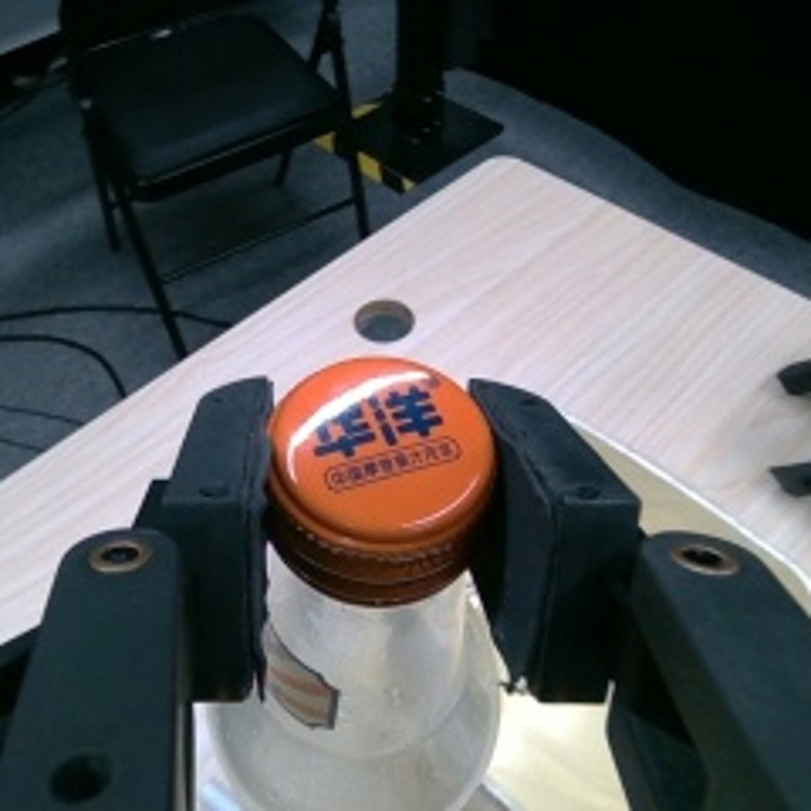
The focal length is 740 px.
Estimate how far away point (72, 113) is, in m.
2.061
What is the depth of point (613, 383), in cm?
54.5
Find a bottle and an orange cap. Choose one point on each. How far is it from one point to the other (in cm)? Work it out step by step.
Bottle: at (363, 731), depth ≈ 11.2 cm
Orange cap: at (383, 457), depth ≈ 9.0 cm
Offset in the image plane ≈ 4.4 cm
Depth offset = 11.2 - 9.0 = 2.2 cm
Total distance = sqrt(offset in the image plane^2 + depth offset^2) = sqrt(4.4^2 + 2.2^2) = 4.9 cm
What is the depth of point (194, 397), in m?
0.576
